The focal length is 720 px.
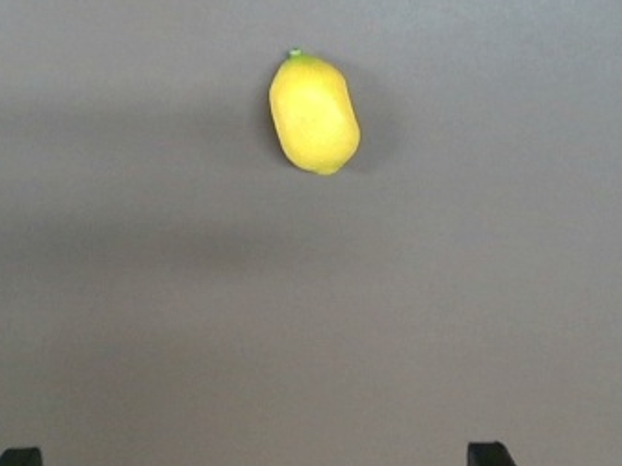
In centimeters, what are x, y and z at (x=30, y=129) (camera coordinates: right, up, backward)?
(-22.4, 8.3, -56.7)

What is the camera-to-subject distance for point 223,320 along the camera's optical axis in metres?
0.60

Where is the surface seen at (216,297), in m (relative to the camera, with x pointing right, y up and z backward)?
(-0.078, -0.053, -0.596)

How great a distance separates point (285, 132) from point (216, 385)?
24.0cm

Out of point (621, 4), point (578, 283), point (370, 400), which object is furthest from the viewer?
point (370, 400)

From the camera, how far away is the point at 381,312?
0.59 meters

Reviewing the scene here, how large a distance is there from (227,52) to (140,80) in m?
0.07

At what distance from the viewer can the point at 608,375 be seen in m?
0.59

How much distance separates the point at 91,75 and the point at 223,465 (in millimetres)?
350

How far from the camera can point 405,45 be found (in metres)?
0.53

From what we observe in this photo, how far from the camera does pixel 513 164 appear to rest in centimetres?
54.9

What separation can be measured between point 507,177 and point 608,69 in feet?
0.35

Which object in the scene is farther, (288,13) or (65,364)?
(65,364)

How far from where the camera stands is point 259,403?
62.1cm

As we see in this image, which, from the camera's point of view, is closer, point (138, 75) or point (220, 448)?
point (138, 75)

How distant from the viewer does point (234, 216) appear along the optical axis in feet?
1.89

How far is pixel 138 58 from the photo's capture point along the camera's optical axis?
1.789 feet

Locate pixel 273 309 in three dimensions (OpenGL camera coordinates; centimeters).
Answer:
(-3.1, -6.2, -59.6)

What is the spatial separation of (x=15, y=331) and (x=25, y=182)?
0.434 feet

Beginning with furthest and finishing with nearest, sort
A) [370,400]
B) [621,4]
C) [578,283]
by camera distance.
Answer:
[370,400] > [578,283] > [621,4]

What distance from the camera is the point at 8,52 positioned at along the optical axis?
0.55 meters

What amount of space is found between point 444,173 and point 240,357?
0.23 metres

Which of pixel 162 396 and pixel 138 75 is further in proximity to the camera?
pixel 162 396
